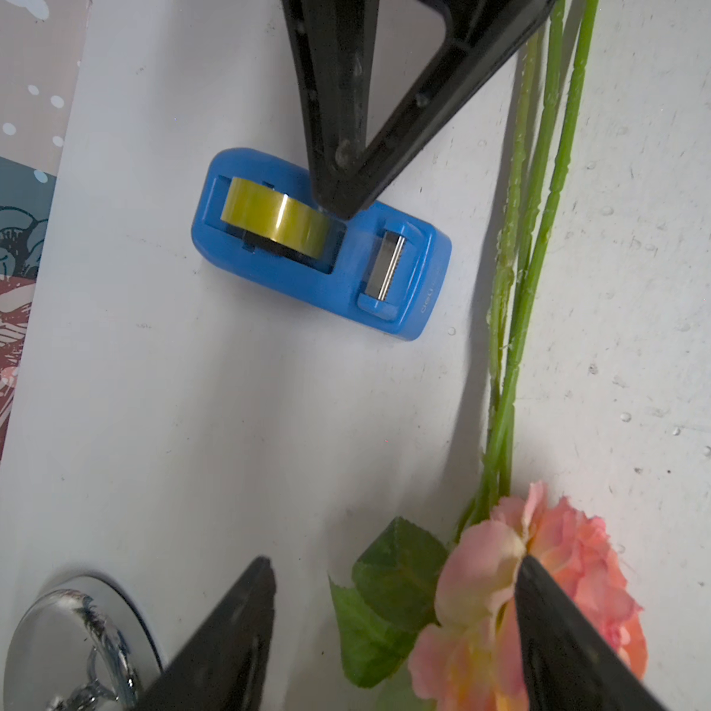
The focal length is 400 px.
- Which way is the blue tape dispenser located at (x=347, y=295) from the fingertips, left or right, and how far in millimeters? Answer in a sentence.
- With respect to the gripper tips, the lateral displacement of the blue tape dispenser located at (x=347, y=295) is 20 millimetres to the left.
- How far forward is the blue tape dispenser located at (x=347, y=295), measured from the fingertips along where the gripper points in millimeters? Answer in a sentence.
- To be level with the blue tape dispenser located at (x=347, y=295), the gripper must still advance 110 millimetres.
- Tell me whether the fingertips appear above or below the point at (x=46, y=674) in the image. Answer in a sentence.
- In the image, the fingertips are above the point at (x=46, y=674).
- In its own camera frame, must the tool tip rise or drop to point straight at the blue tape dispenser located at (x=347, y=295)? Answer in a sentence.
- Seen from the hand camera, aiming at the blue tape dispenser located at (x=347, y=295) calls for a shift up.
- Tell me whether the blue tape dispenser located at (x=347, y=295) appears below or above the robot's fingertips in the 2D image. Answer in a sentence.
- In the 2D image, the blue tape dispenser located at (x=347, y=295) is above the robot's fingertips.
